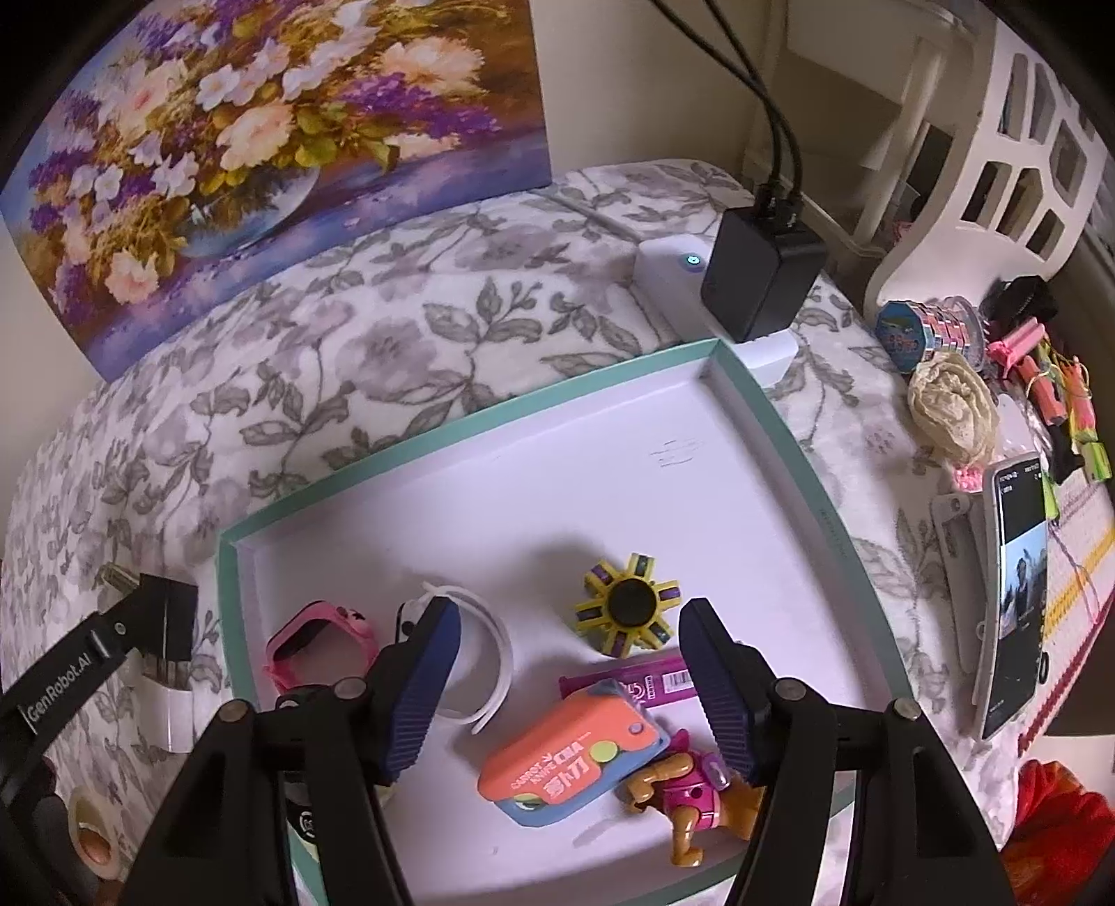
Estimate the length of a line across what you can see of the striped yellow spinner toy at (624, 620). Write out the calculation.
True size: about 3.8 cm
Edges: (615, 656), (642, 555)
Apparent size = sqrt((642 - 615)^2 + (656 - 555)^2) = 105 px
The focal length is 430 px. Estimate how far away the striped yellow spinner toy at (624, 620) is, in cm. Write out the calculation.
Depth = focal length * true size / apparent size = 430 * 3.8 / 105 = 15.6 cm
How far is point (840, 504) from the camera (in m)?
0.201
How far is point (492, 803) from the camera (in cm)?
15.1
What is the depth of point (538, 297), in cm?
25.9
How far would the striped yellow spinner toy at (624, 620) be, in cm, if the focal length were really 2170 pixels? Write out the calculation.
Depth = focal length * true size / apparent size = 2170 * 3.8 / 105 = 78.5 cm
